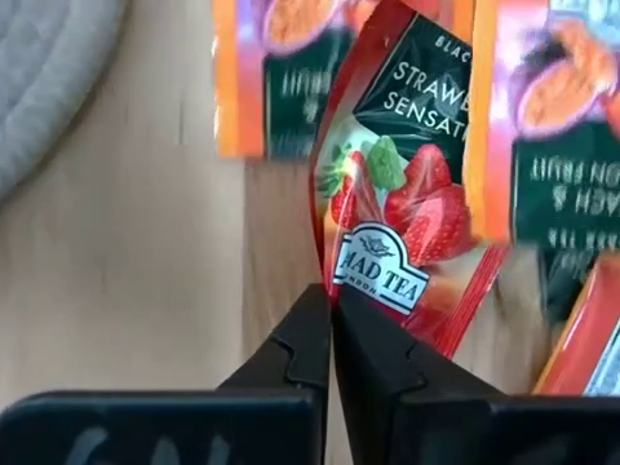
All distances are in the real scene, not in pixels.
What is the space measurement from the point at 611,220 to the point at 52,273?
0.13m

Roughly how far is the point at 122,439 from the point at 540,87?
0.10 metres

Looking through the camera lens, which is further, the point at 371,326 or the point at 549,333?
the point at 549,333

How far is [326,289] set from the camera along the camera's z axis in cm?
10.3

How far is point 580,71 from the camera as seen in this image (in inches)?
3.75

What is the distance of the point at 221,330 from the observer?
0.336 ft

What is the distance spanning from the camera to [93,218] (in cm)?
9.6

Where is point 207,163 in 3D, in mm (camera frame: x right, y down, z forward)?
(-24, -16, 98)

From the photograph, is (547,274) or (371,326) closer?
(371,326)

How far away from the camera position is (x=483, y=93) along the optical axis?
0.10 m

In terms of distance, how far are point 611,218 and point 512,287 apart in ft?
0.09

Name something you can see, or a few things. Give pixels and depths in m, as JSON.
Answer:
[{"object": "strawberry tea sachet", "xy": [402, 206], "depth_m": 0.099}, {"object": "peach sachet", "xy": [583, 129], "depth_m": 0.096}]

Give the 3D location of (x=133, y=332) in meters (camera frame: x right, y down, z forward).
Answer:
(-0.043, 0.024, 0.100)

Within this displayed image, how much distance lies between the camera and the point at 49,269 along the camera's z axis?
0.10 metres

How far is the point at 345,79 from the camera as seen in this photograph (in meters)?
0.10

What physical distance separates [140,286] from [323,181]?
0.05 m

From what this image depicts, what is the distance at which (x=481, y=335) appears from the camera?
10.9cm
